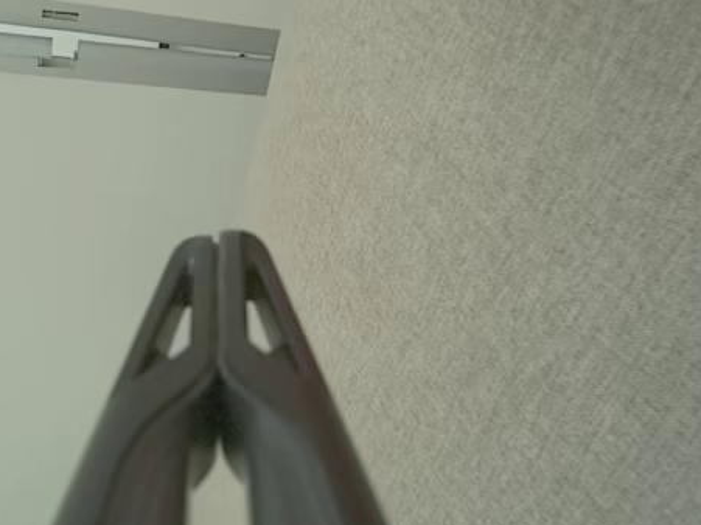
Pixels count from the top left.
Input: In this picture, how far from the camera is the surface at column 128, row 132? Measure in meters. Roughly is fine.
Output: The surface at column 128, row 132 sits about 0.78 meters away.
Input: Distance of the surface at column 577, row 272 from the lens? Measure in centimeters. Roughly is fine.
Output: Somewhere near 20 centimeters.
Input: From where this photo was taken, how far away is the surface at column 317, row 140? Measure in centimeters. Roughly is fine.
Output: It's about 34 centimeters away.
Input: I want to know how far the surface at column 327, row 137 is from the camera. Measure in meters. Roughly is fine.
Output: Roughly 0.33 meters.
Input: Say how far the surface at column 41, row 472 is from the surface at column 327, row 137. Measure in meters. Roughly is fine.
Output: Straight line: 0.90 meters.
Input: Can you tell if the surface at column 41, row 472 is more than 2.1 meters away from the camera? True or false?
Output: false
